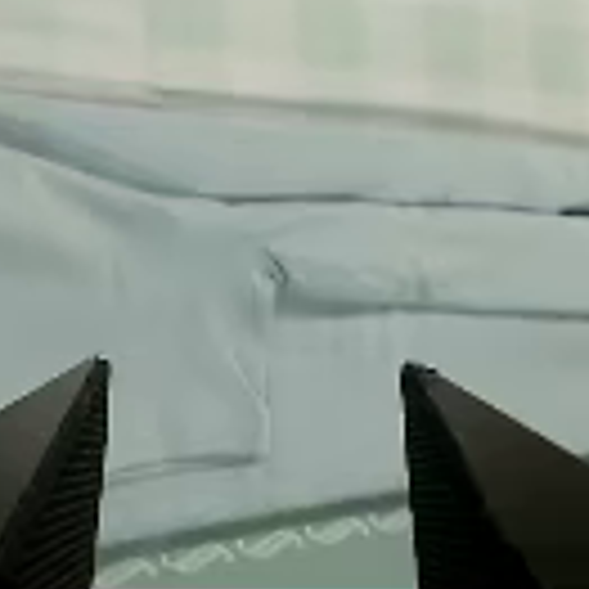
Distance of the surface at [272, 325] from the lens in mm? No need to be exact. 456 millimetres.
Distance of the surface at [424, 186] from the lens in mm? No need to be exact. 513 millimetres.
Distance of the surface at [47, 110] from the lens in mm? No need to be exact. 408 millimetres.
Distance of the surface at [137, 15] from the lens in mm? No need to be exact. 433 millimetres.
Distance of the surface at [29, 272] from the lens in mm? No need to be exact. 398 millimetres.
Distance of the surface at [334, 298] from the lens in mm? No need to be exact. 476 millimetres.
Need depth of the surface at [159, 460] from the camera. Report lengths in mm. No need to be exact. 421 millimetres.
